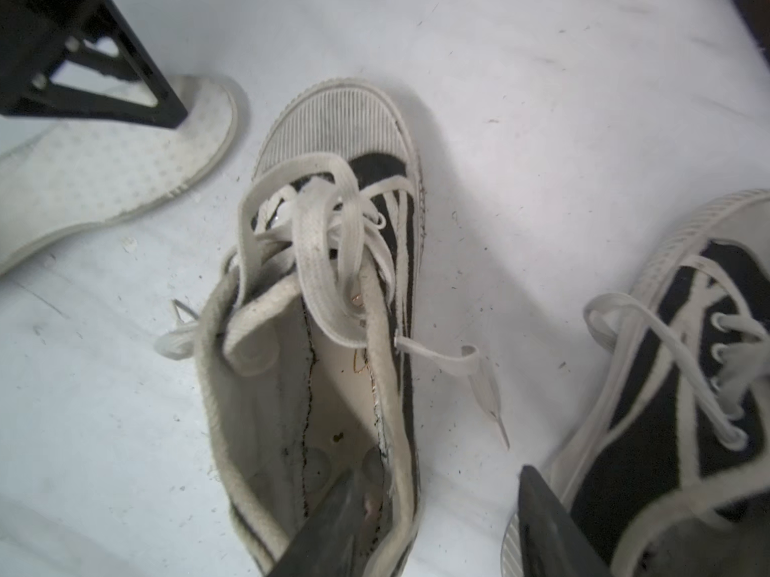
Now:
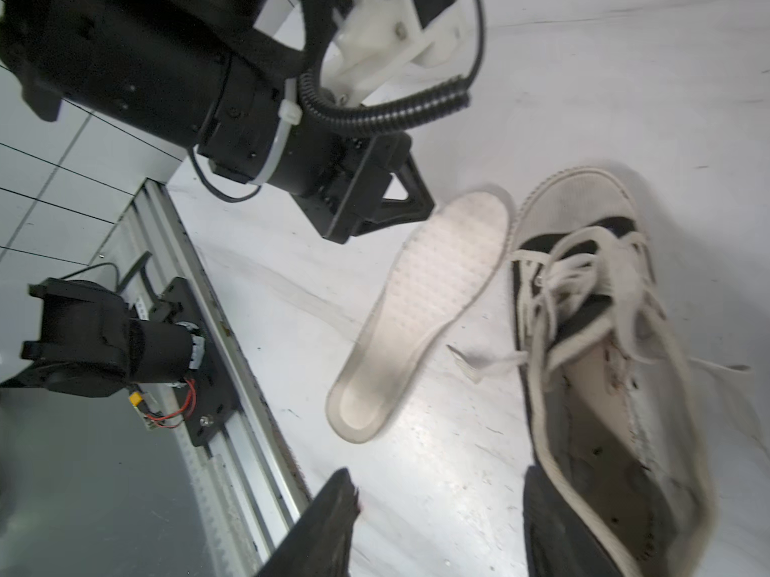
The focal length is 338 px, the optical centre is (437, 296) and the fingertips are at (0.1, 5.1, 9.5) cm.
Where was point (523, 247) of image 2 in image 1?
[264, 171]
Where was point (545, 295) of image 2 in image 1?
[240, 240]
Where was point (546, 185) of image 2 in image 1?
[308, 93]
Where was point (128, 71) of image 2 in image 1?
out of view
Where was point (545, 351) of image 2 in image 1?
[219, 321]
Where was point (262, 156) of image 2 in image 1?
out of view
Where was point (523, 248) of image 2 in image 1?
[263, 173]
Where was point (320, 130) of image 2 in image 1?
out of view
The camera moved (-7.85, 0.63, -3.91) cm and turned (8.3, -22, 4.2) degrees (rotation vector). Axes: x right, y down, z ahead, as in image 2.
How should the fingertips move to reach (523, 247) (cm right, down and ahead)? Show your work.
Match in image 1: (264, 171)
Lens distortion: small
With the camera's turn undone = (264, 171) rotated by (-8.3, 22, -4.2) degrees = (405, 241)
Shift in x = 405 - 523 = -118 px
Pixels from centre = 405 - 437 = -32 px
Depth = (focal length * move right - pixels from centre * move ahead) / shift = (338 * (-7.85) - (-32) * (-3.91)) / (-118) = (-2653.3 - 125.12) / (-118) = -2778.42 / (-118) = 23.5 cm
Right of the camera: about 6.1 cm
Down from the camera: about -3.2 cm
From the fingertips = (right, down, depth) - fingertips = (6.1, -3.2, 23.5) - (0.1, 5.1, 9.5) = (6.0, -8.3, 14.0) cm
Is that point where the fingertips would close? no
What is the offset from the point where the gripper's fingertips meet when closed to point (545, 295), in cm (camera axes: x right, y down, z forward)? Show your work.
Match in image 1: (240, 240)
Lens distortion: small
With the camera's turn undone = (240, 240) rotated by (-8.3, 22, -4.2) degrees = (388, 302)
Shift in x = 388 - 545 = -157 px
Pixels from centre = 388 - 437 = -49 px
Depth = (focal length * move right - pixels from centre * move ahead) / shift = (338 * (-7.85) - (-49) * (-3.91)) / (-157) = (-2653.3 - 191.59) / (-157) = -2844.89 / (-157) = 18.1 cm
Right of the camera = (x - centre x) * depth / focal length = (545 - 437) * 18.1 / 338 = 5.8 cm
Down from the camera = (y - centre y) * depth / focal length = (295 - 296) * 18.1 / 338 = -0.1 cm
From the fingertips = (right, down, depth) - fingertips = (5.8, -0.1, 18.1) - (0.1, 5.1, 9.5) = (5.7, -5.2, 8.6) cm
Is that point where the fingertips would close? no
